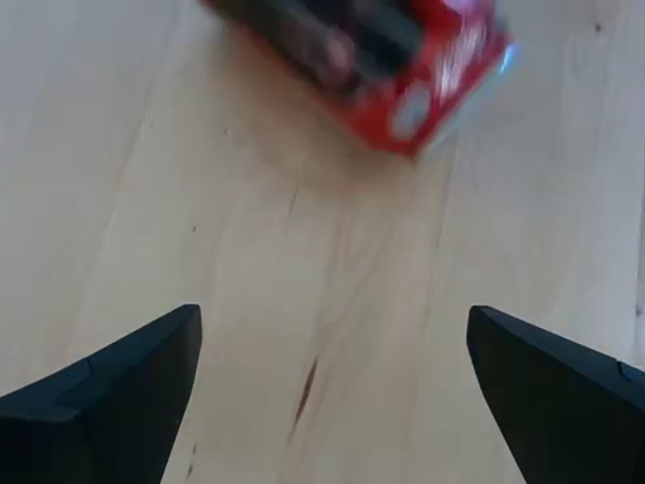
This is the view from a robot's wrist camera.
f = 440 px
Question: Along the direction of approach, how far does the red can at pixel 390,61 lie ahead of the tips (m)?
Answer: 0.068

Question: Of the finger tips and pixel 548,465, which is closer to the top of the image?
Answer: the finger tips

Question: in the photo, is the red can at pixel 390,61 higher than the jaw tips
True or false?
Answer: true

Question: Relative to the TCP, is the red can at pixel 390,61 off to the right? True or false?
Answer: true

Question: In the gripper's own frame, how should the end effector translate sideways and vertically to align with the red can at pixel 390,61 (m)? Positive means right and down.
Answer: 0.024, -0.065

